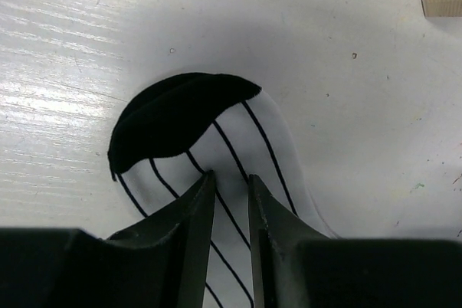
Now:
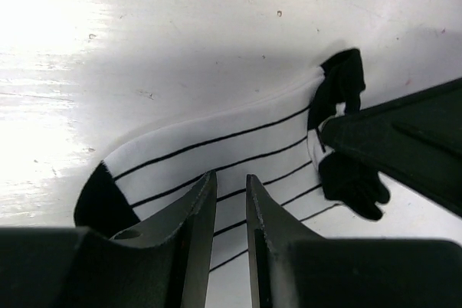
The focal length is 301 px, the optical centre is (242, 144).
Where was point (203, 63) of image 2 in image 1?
[268, 92]
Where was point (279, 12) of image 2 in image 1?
[354, 54]
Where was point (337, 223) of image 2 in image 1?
hidden
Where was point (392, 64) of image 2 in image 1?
[453, 122]
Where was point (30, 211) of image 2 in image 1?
[82, 196]
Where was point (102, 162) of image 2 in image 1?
moved
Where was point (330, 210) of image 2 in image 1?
hidden
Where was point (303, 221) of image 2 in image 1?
on the gripper
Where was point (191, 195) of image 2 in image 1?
on the gripper
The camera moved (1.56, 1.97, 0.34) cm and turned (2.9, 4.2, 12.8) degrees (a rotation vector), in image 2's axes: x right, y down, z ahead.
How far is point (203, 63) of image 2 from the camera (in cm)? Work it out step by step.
Same point in image 1: (268, 92)
Lens distortion: small
With the camera's turn undone = (268, 92) rotated by (-2.9, -4.2, -12.8) degrees = (236, 106)
Parallax in y = 106 - 63 = 43 px
Pixels from centre = 106 - 144 = -38 px
Depth = (focal length × move down - pixels from centre × move ahead) / parallax = (301 × 1.97 - (-38) × 0.34) / 43 = (592.97 - (-12.92)) / 43 = 605.89 / 43 = 14.1 cm
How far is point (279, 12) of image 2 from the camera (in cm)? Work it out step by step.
Same point in image 1: (354, 54)
Lens distortion: small
With the camera's turn undone = (354, 54) rotated by (-2.9, -4.2, -12.8) degrees = (308, 53)
Parallax in y = 53 - 12 = 41 px
Pixels from centre = 53 - 144 = -91 px
Depth = (focal length × move down - pixels from centre × move ahead) / parallax = (301 × 1.97 - (-91) × 0.34) / 41 = (592.97 - (-30.94)) / 41 = 623.91 / 41 = 15.2 cm
